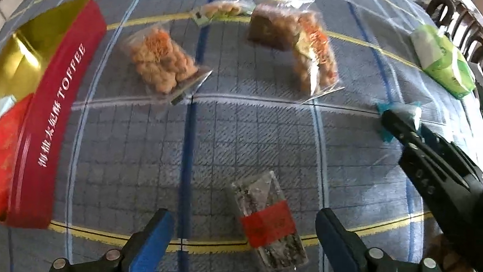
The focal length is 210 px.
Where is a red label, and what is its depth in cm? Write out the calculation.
Position in the image: (264, 226)
Endpoints: (245, 234), (291, 215)
Span in the image = sqrt((291 - 245)**2 + (234 - 215)**2) = 50 px
Real span ~ 2.7 cm
Depth = focal length * real span / span in the image = 210 * 2.7 / 50 = 11.3 cm
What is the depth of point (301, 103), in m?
0.171
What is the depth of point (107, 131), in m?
0.143
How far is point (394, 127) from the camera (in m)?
0.154
